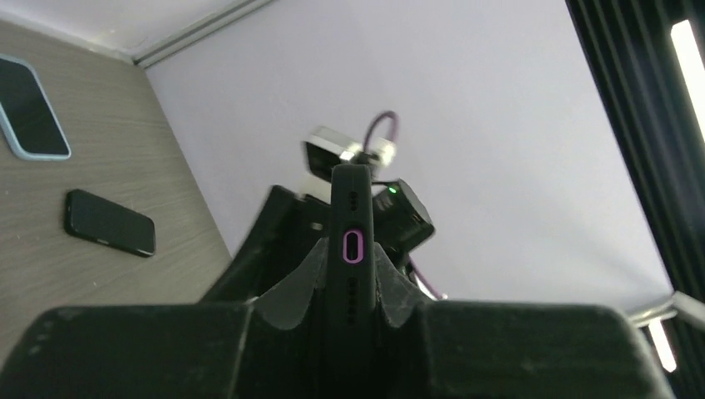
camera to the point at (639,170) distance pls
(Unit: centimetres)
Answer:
250.8 centimetres
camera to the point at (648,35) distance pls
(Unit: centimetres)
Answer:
209.9 centimetres
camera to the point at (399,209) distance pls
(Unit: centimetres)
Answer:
35.2 centimetres
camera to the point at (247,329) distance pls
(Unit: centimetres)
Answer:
3.8 centimetres
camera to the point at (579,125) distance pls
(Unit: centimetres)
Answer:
81.7 centimetres
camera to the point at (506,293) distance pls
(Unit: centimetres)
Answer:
88.0 centimetres
